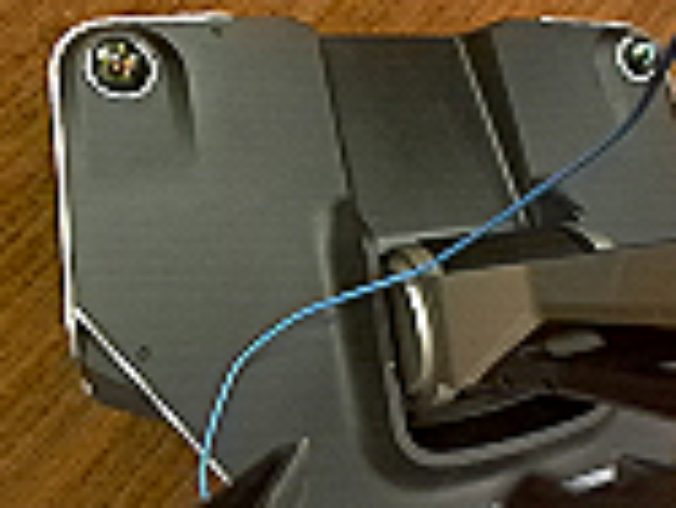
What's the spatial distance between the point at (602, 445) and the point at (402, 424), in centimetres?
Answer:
Straight line: 21.8 centimetres.
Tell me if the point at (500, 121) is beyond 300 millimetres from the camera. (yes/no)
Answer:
yes
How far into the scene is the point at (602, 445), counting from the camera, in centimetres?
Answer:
About 44.5 centimetres from the camera.
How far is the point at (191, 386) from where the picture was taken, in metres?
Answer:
About 0.383 metres from the camera.
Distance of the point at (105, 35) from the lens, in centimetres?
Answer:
Somewhere near 42.5 centimetres.
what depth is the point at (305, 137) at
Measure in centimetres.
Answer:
Roughly 44.7 centimetres.
